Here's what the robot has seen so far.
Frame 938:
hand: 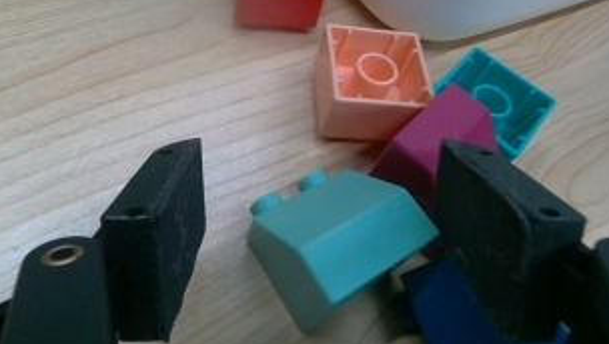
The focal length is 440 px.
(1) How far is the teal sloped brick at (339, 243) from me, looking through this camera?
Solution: The z-distance from the camera to the teal sloped brick at (339, 243) is 8.4 centimeters.
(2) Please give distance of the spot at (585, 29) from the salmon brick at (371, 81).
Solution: Between the spot at (585, 29) and the salmon brick at (371, 81), the distance is 14.2 centimeters.
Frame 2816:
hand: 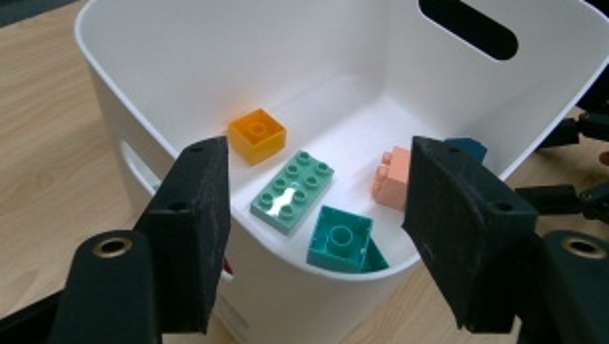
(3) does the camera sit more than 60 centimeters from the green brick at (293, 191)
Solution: No.
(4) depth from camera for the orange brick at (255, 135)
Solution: In camera coordinates, the orange brick at (255, 135) has a depth of 31.6 centimeters.
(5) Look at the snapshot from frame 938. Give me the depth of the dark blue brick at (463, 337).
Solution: Relative to the camera, the dark blue brick at (463, 337) sits at a depth of 10.4 centimeters.
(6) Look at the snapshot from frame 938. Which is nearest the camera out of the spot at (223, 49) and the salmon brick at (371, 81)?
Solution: Depth-wise, of the spot at (223, 49) and the salmon brick at (371, 81), the nearer is the salmon brick at (371, 81).
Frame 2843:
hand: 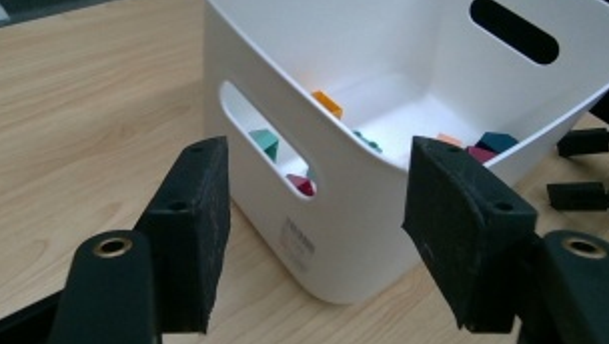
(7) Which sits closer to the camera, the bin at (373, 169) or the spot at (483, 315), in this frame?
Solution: Between the bin at (373, 169) and the spot at (483, 315), the one closer to the camera is the spot at (483, 315).
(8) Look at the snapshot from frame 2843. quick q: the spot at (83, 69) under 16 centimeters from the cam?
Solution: No.
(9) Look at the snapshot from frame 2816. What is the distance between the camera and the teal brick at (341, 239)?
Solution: The depth of the teal brick at (341, 239) is 27.1 centimeters.
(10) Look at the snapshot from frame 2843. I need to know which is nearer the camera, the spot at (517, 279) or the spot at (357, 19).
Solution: Looking at the spot at (517, 279) and the spot at (357, 19), what sits nearer the lens is the spot at (517, 279).
